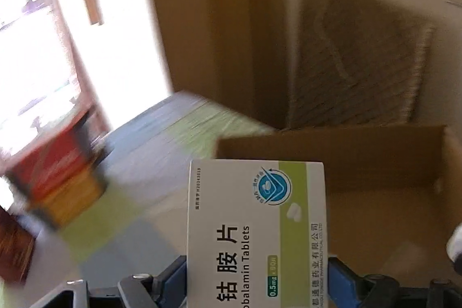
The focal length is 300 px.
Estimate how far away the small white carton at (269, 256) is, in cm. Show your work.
Physical span ≈ 6.7 cm
Edges: (187, 255), (327, 257)
Span in the image = √((327 − 187)² + (257 − 255)²) = 140 px
Distance from the camera = focal length × physical span / span in the image = 300 × 6.7 / 140 = 14.4 cm
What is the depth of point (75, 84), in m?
1.193
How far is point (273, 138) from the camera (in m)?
0.392
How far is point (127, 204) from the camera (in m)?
0.490
